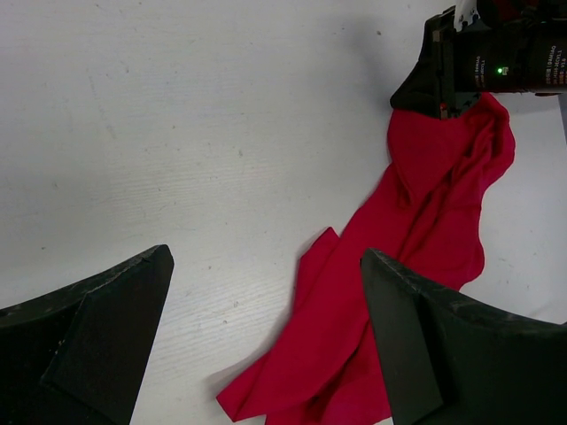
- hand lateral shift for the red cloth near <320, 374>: 49 mm to the right
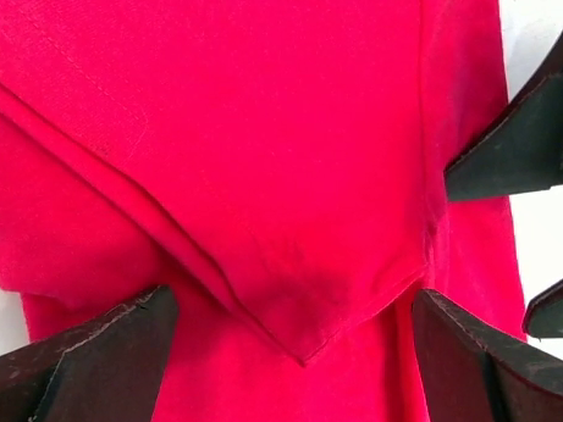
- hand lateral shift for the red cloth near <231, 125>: 18 mm to the left
